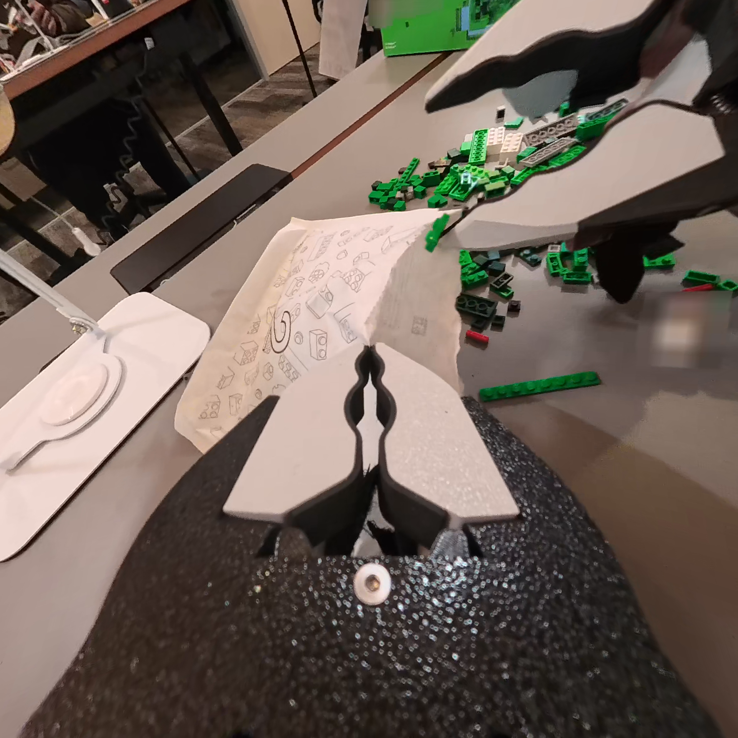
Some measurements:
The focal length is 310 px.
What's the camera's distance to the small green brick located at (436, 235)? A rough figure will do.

~14cm.

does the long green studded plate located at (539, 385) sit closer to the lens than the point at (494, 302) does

Yes.

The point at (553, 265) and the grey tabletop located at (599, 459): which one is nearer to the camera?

The grey tabletop located at (599, 459).

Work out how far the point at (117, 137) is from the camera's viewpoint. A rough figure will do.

~121cm.

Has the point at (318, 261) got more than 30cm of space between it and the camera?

No.

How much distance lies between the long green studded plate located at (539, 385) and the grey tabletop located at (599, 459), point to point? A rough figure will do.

~5cm.

